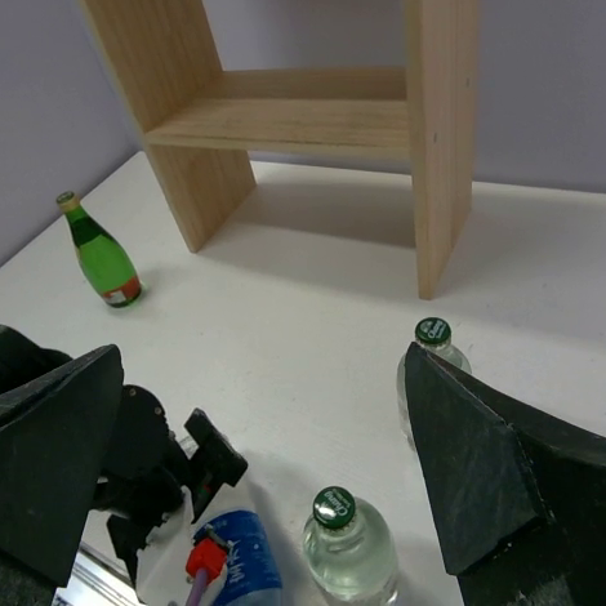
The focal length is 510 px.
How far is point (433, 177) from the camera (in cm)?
54.4
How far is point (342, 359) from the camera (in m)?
0.610
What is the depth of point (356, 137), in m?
0.547
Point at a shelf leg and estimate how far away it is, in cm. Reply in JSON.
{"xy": [441, 13], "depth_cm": 45.7}
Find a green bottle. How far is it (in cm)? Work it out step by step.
Position in the image: (106, 264)
Endpoints: (60, 196), (130, 302)
Apparent span = √((130 - 60)² + (302 - 196)²) = 127 px
Physical span ≈ 18.2 cm
Distance = focal length · physical span / apparent span = 510 · 18.2 / 127 = 73.1 cm
